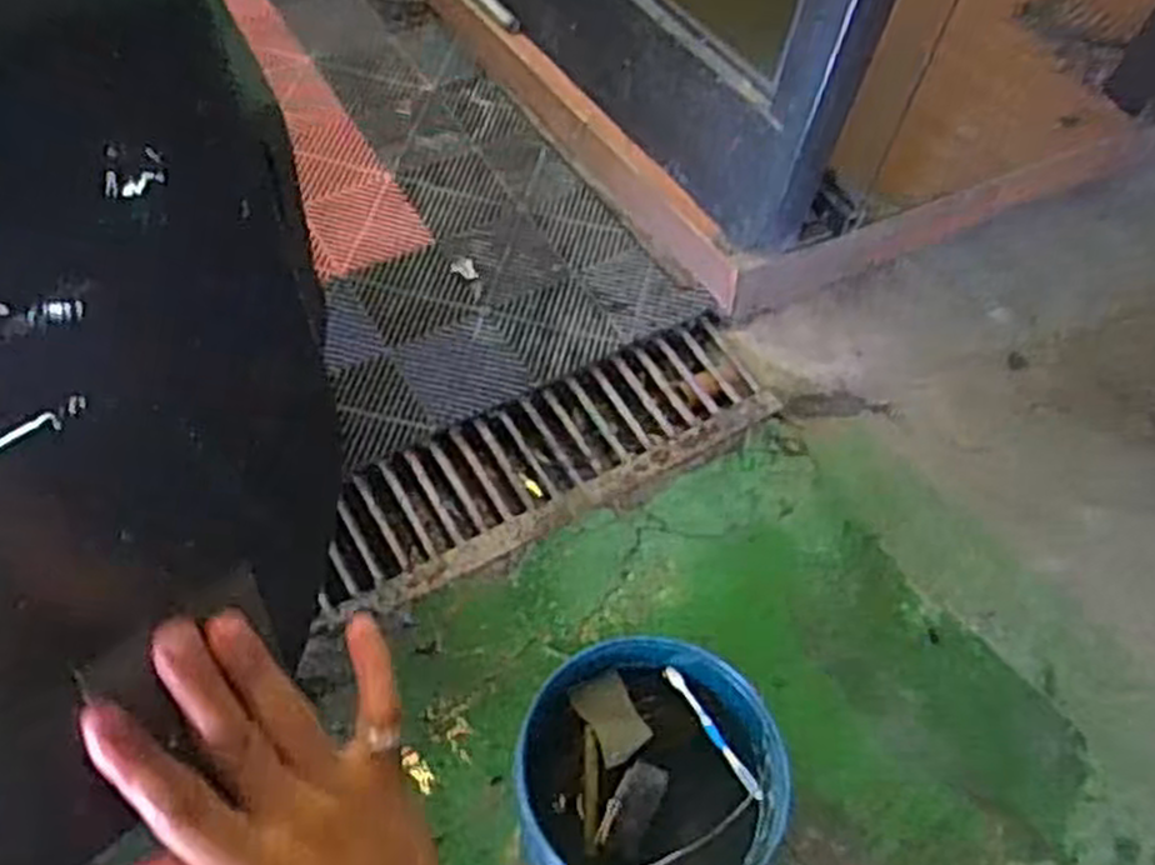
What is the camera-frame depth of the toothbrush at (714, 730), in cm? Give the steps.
Edges: (666, 667), (761, 800)
Actual span parallel to the image plane ≈ 19.2 cm
Span in pixels = √((761 - 666)² + (800 - 667)²) = 163 px
Focal length ≈ 1000 px
Depth = focal length × actual span / span in pixels = 1000 × 19.2 / 163 = 117.8 cm
